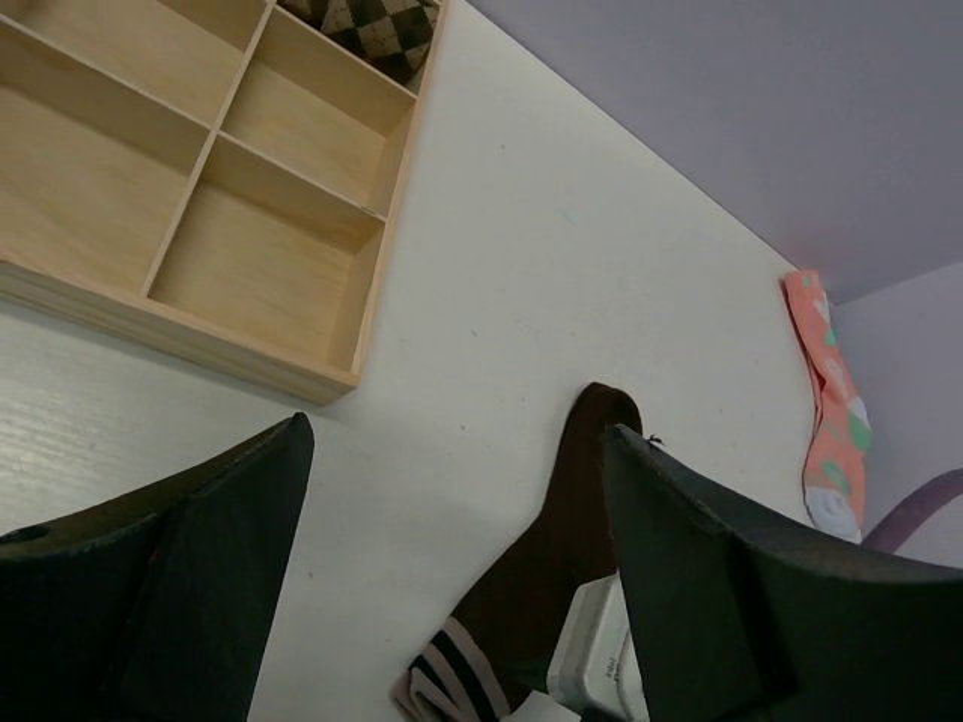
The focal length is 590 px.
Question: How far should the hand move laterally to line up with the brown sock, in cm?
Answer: Right 0.6 centimetres

